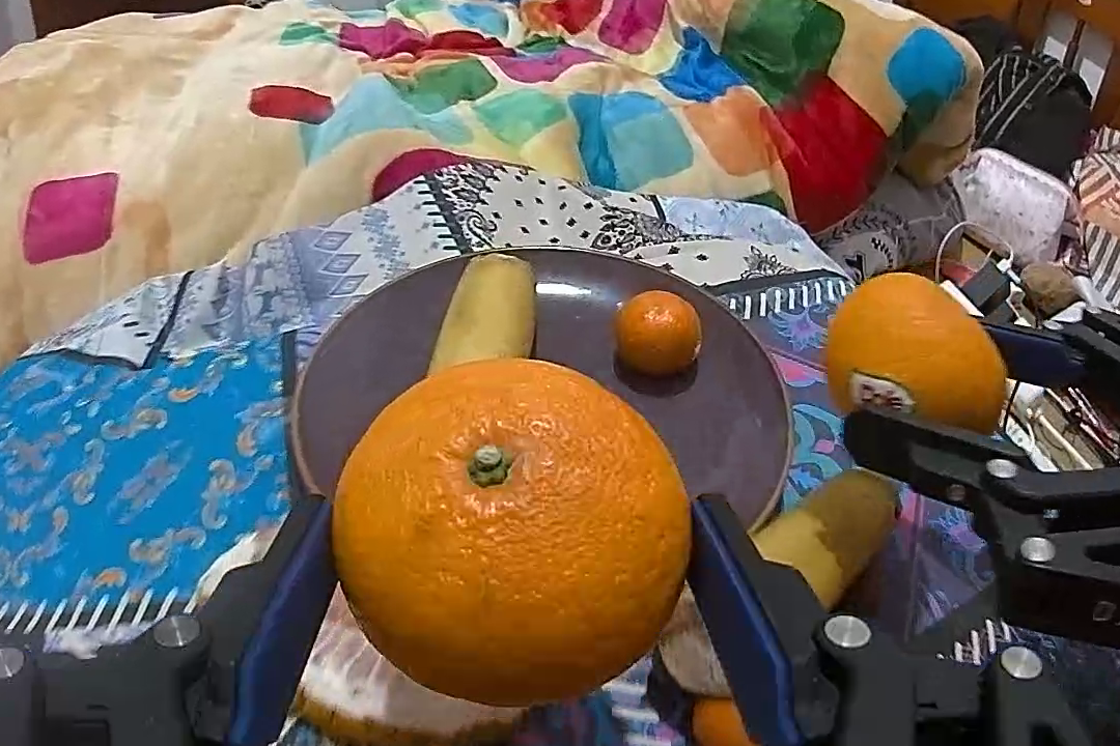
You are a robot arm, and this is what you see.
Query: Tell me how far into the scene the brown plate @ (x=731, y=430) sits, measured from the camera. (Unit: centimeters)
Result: 24.2
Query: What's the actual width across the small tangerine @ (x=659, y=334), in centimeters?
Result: 3.8
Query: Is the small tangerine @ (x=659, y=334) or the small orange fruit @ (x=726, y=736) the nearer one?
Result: small orange fruit
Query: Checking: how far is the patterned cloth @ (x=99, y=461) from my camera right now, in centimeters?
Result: 23.0
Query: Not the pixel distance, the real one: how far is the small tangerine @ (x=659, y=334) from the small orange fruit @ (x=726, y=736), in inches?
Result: 6.3
